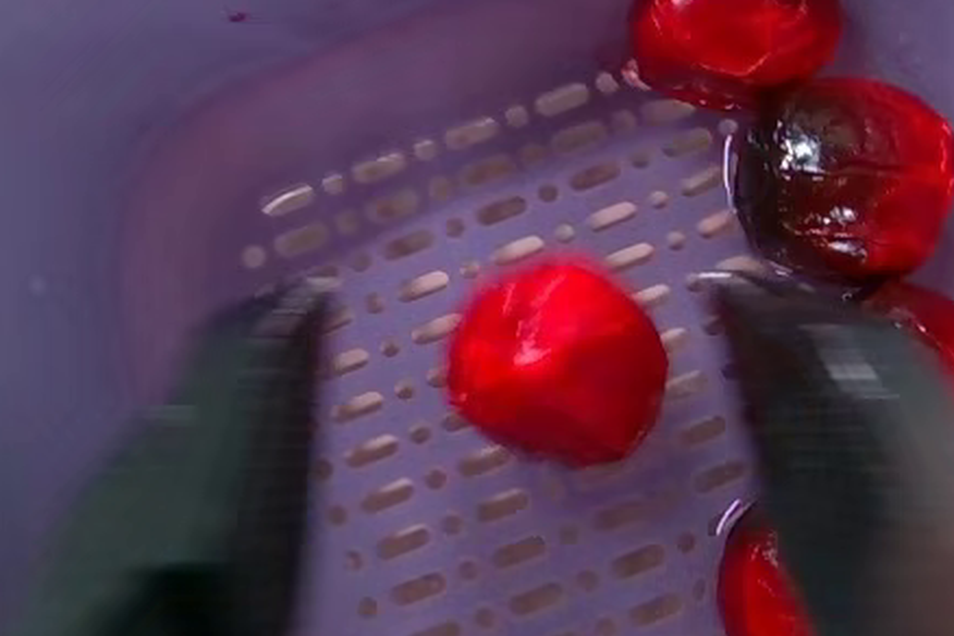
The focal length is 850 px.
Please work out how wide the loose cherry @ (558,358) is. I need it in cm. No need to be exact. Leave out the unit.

3

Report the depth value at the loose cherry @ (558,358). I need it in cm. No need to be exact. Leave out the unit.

11

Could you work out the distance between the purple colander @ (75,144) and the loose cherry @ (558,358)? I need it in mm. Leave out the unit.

77

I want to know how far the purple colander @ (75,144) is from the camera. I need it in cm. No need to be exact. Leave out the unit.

13

